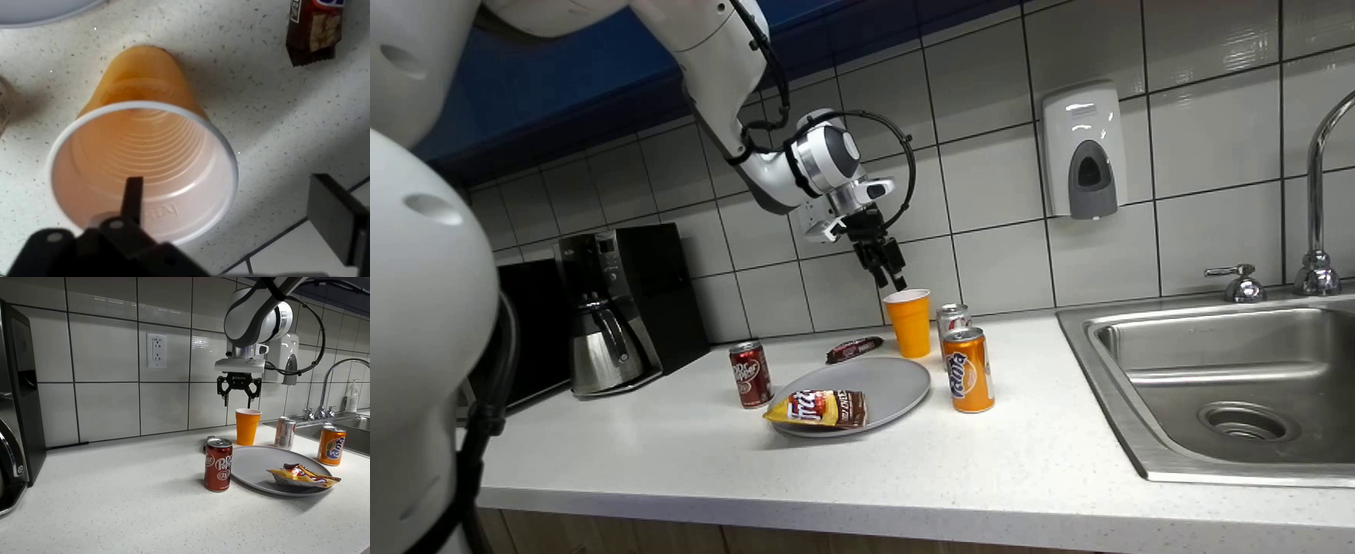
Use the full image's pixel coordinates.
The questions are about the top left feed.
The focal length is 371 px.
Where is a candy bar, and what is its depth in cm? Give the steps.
Position in the image: (315, 20)
Opposite edges: (289, 17), (342, 22)
Span in the image = sqrt((342 - 289)^2 + (22 - 17)^2) = 53 px
True span: about 3.2 cm
Depth = focal length * true span / span in the image = 371 * 3.2 / 53 = 22.4 cm
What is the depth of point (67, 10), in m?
0.232
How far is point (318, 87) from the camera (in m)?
0.282
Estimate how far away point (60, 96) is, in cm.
28.2
